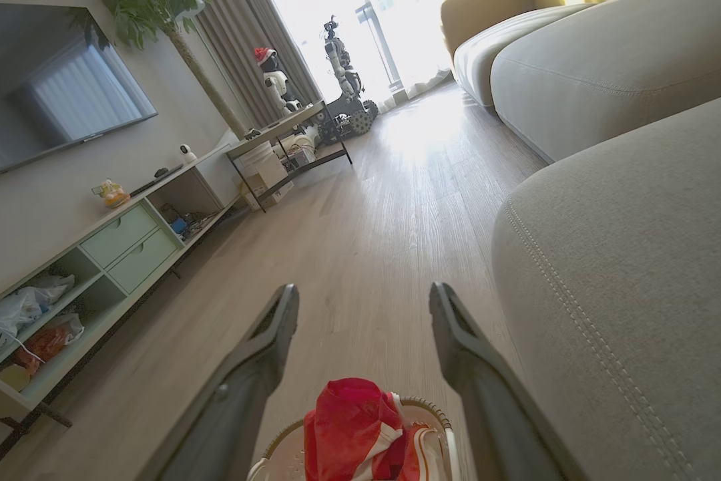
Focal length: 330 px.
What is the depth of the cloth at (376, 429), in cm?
49.0
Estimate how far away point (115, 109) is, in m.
2.20
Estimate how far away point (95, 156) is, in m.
1.99
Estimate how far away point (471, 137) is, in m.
1.72
